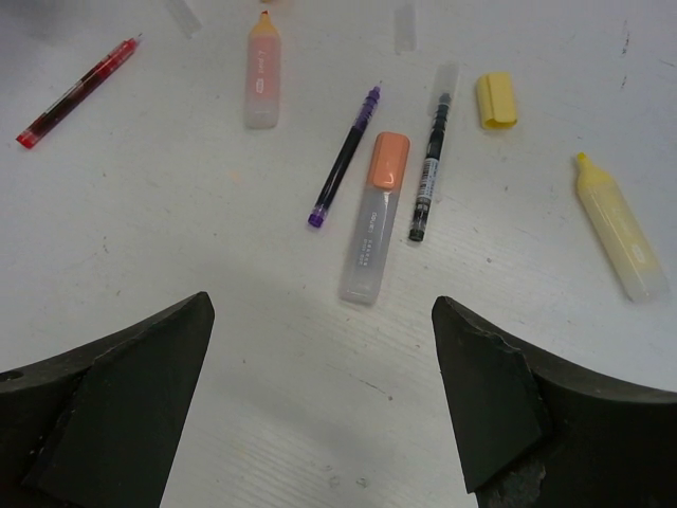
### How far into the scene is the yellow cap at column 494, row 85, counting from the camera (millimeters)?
Around 287 mm.

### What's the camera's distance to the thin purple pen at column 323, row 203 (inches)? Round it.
Around 11 in.

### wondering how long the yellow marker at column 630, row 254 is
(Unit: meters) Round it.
Around 0.10 m.

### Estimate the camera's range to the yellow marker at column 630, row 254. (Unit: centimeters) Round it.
Around 25 cm.

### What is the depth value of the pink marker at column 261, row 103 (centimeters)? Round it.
Around 29 cm.

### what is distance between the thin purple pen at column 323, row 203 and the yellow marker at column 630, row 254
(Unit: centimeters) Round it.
Around 19 cm.

